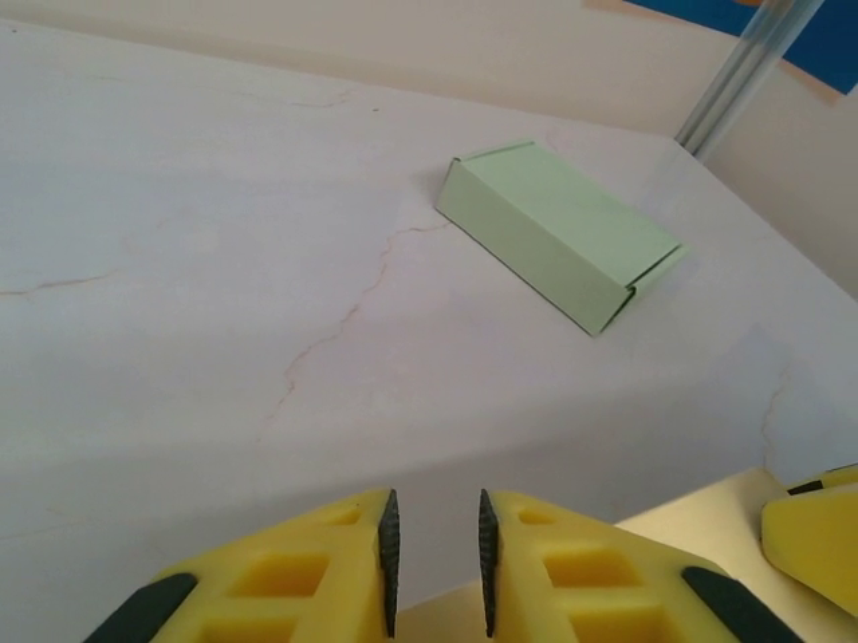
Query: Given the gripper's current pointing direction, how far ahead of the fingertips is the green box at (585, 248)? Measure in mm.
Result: 250 mm
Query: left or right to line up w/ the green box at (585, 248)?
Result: right
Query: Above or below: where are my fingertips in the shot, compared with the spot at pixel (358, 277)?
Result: below
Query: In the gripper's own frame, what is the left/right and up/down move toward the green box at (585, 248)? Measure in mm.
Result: 94 mm right, then 31 mm down
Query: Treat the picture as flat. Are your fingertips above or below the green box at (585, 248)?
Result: below
